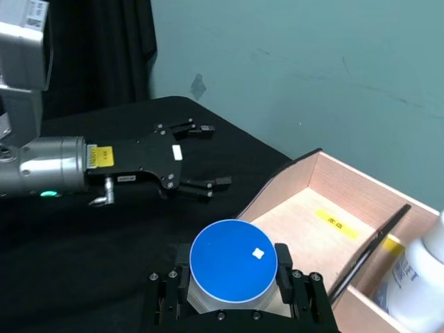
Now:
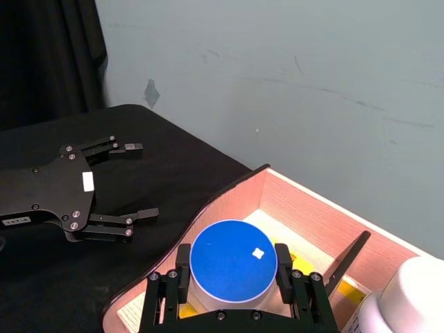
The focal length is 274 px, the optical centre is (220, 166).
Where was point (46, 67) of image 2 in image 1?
[103, 60]
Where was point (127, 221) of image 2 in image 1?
[208, 185]
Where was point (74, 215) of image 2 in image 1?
[169, 177]
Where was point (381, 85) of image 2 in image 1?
[424, 84]
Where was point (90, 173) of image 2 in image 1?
[178, 146]
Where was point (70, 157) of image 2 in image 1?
[161, 133]
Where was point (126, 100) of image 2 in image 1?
[173, 92]
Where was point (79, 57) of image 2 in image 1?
[132, 52]
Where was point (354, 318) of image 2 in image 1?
[400, 256]
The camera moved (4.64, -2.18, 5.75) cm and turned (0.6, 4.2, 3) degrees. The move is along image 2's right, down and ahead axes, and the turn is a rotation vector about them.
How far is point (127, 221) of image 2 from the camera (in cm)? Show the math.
Same point in image 1: (208, 185)
Lens distortion: small
Corrected for the turn = (208, 185) rotated by (-0.6, -4.2, -3) degrees = (189, 189)
Disparity in x = 189 - 127 = 62 px
Pixels from centre = 189 - 220 = -31 px
Depth = (focal length × move right - pixels from centre × move ahead) / disparity = (274 × 4.64 - (-31) × 5.75) / 62 = (1271.36 - (-178.25)) / 62 = 1449.61 / 62 = 23.4 cm
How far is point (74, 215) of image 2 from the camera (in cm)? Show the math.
Same point in image 1: (169, 177)
Lens distortion: small
Corrected for the turn = (169, 177) rotated by (-0.6, -4.2, -3) degrees = (149, 183)
Disparity in x = 149 - 74 = 75 px
Pixels from centre = 149 - 220 = -71 px
Depth = (focal length × move right - pixels from centre × move ahead) / disparity = (274 × 4.64 - (-71) × 5.75) / 75 = (1271.36 - (-408.25)) / 75 = 1679.61 / 75 = 22.4 cm
